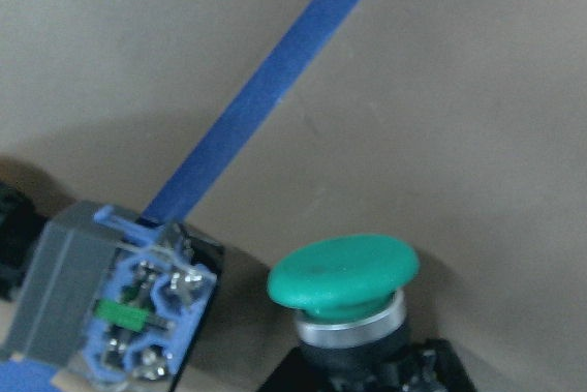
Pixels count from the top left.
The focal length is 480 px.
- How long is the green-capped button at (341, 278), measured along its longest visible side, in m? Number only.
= 0.040
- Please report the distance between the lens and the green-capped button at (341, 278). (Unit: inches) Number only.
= 4.7
